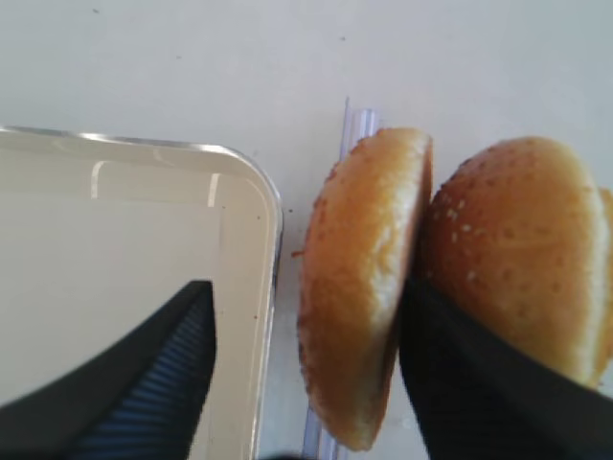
Say the depth of the point at [451, 425]. Use a full sentence.
Answer: Judging by eye, the point at [451, 425] is 3.4 inches from the camera.
Say the depth of the point at [540, 266]. Use a full sentence.
Answer: Judging by eye, the point at [540, 266] is 3.9 inches from the camera.
Say the depth of the point at [416, 41]. Use a full sentence.
Answer: Judging by eye, the point at [416, 41] is 7.5 inches from the camera.
Say the depth of the point at [596, 114]. Use a full sentence.
Answer: Judging by eye, the point at [596, 114] is 7.0 inches from the camera.
